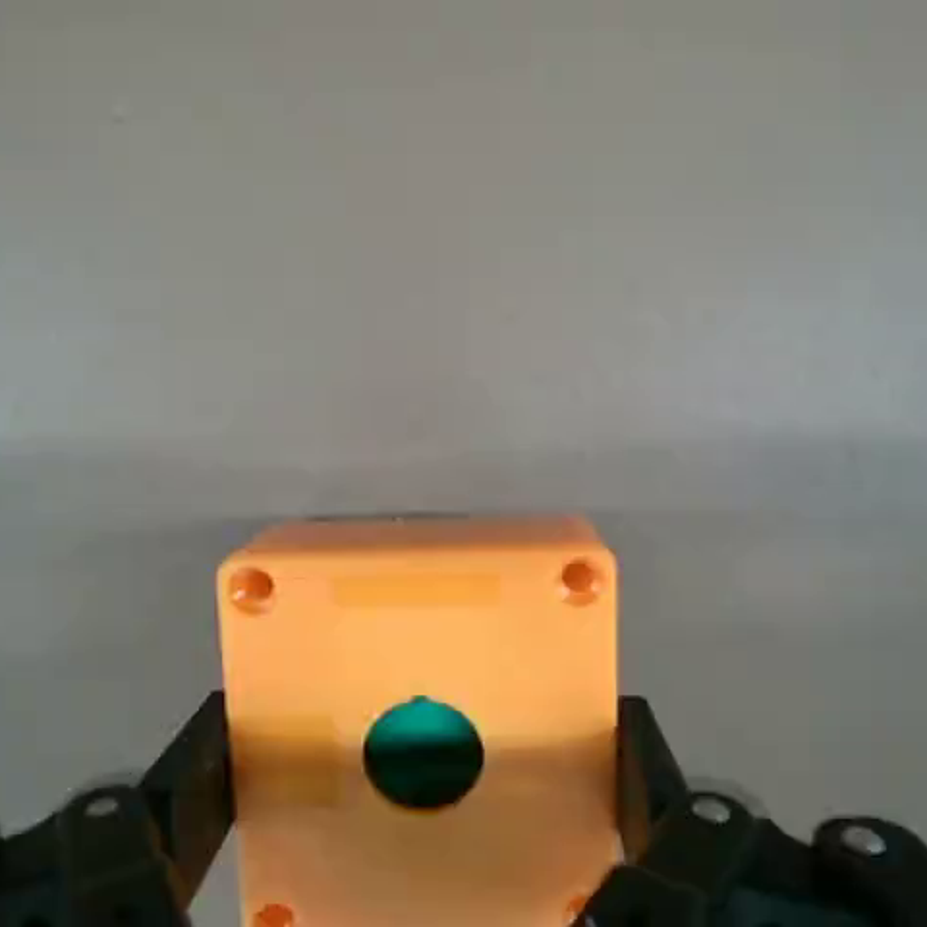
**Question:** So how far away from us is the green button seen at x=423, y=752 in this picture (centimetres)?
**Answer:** 13.7 cm

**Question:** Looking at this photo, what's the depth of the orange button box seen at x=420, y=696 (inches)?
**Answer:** 5.3 in

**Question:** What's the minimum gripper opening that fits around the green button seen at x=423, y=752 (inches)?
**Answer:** 0.9 in

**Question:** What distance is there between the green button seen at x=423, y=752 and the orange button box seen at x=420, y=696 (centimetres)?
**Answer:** 1.1 cm

